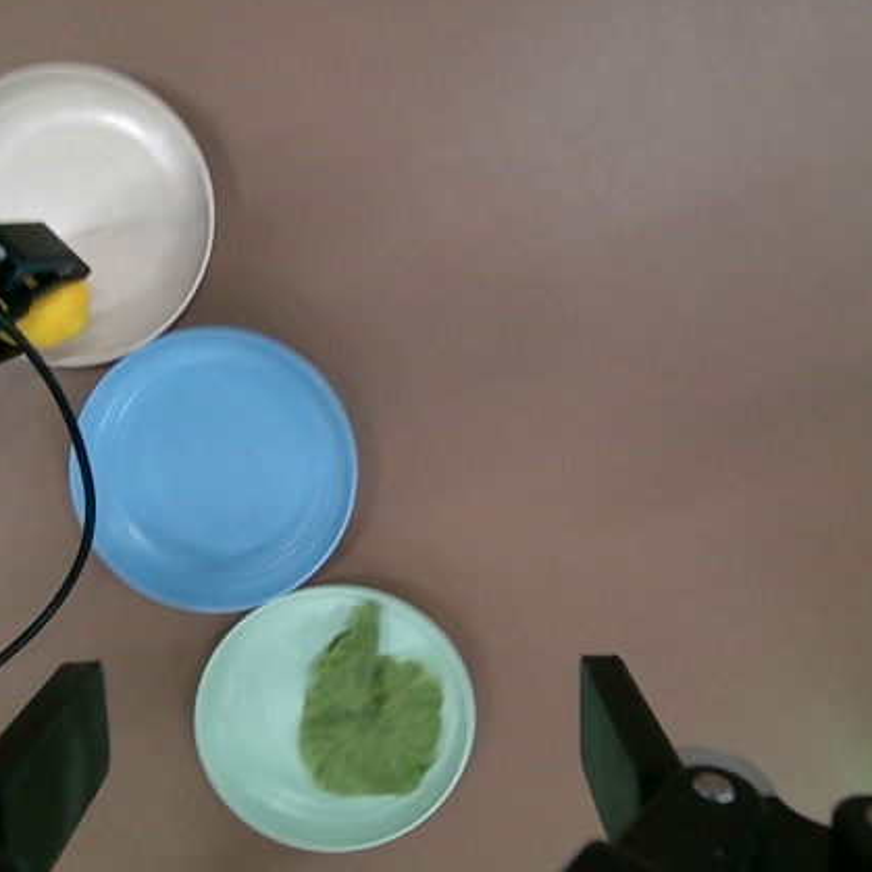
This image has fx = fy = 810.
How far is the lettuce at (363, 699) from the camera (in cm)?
57.5
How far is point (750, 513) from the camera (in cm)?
58.6
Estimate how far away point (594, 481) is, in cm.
58.3
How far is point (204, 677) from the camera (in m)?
0.563
